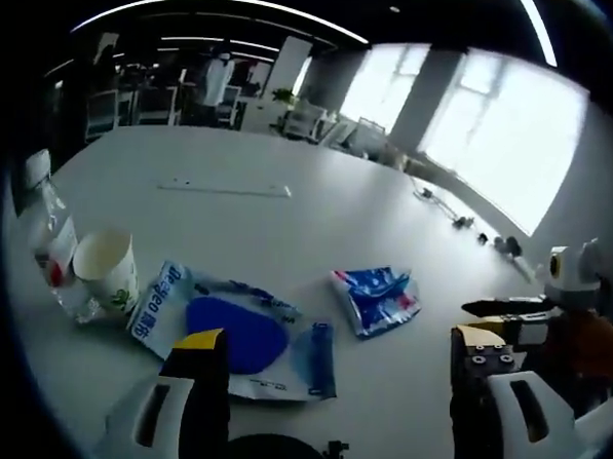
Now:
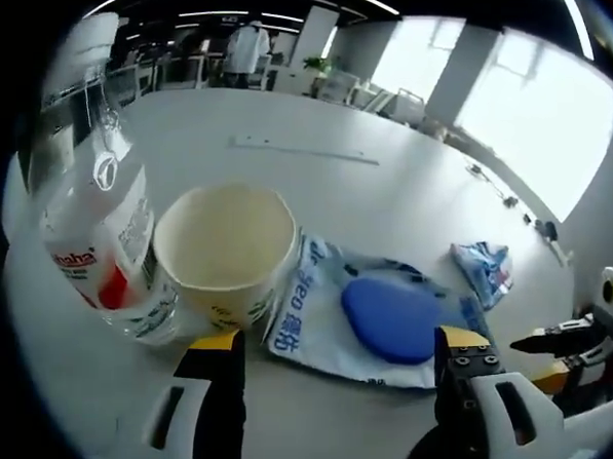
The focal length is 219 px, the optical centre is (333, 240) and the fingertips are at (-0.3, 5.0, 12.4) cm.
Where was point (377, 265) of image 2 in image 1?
[228, 287]
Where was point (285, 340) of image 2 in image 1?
[142, 330]
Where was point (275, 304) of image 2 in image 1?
[138, 305]
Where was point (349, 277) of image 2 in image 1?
[198, 295]
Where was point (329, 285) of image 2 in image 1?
[179, 299]
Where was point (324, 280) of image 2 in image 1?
[177, 295]
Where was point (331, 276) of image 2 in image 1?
[183, 292]
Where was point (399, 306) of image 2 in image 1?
[234, 322]
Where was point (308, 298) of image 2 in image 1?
[163, 305]
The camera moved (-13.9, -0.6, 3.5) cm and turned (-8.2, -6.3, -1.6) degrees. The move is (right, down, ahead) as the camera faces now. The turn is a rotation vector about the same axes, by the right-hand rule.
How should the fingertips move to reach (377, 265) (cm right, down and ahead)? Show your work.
Same point in image 1: (228, 287)
Lens distortion: too large to triangulate
Depth by eye ≈ 20.9 cm
Right of the camera ≈ 4.3 cm
Down from the camera ≈ 2.5 cm
From the fingertips = (right, down, depth) − fingertips = (4.3, 2.5, 20.9) − (-0.3, 5.0, 12.4) = (4.6, -2.5, 8.5) cm
Between the fingers? no
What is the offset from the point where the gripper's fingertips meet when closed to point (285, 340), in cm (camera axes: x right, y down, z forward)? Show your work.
Same point in image 1: (142, 330)
Lens distortion: too large to triangulate
Depth by eye ≈ 13.1 cm
Right of the camera ≈ -3.2 cm
Down from the camera ≈ 6.6 cm
From the fingertips = (right, down, depth) − fingertips = (-3.2, 6.6, 13.1) − (-0.3, 5.0, 12.4) = (-2.9, 1.6, 0.7) cm
Between the fingers? maybe
